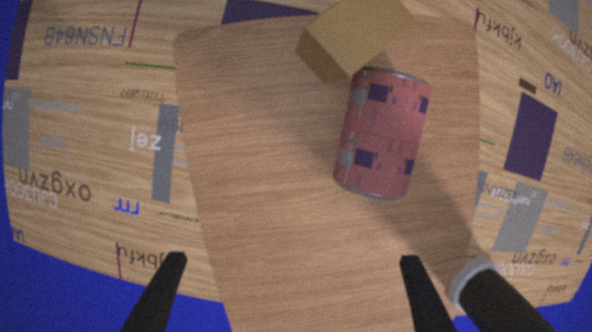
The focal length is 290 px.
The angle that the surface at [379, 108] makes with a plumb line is 59 deg.
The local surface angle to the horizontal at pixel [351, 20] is 0 deg.
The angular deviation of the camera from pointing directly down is 14 deg.
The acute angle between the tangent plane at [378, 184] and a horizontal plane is 10 deg.
